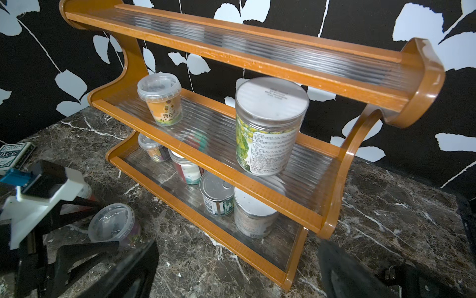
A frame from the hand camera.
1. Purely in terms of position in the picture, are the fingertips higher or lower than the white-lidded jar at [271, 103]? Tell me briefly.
The fingertips are lower in the picture.
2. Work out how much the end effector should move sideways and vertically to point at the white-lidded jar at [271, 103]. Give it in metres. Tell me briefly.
0.038 m right and 0.051 m up, then it's aligned.
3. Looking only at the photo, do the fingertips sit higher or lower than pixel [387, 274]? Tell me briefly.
In the photo, the fingertips appear higher than pixel [387, 274].
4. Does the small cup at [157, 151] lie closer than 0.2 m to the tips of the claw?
no
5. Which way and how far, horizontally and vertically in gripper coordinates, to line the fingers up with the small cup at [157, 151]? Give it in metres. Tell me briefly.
It's 0.192 m left and 0.089 m down.
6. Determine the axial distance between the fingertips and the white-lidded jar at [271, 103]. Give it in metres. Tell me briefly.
The white-lidded jar at [271, 103] is 0.125 m ahead.
